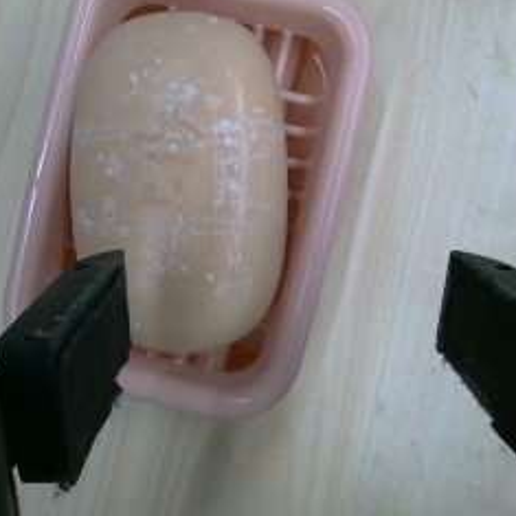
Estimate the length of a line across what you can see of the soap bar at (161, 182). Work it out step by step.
Real size ≈ 5.5 cm
Edge pixels: (71, 182), (286, 182)
Size in the image = 286 - 71 = 215 px
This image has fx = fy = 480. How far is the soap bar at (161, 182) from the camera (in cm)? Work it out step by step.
Distance = focal length * real size / size in the image = 480 * 5.5 / 215 = 12.3 cm
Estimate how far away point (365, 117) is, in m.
0.157
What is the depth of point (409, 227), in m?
0.157
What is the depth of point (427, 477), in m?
0.159
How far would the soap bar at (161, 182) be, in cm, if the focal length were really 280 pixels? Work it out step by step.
Distance = focal length * real size / size in the image = 280 * 5.5 / 215 = 7.2 cm
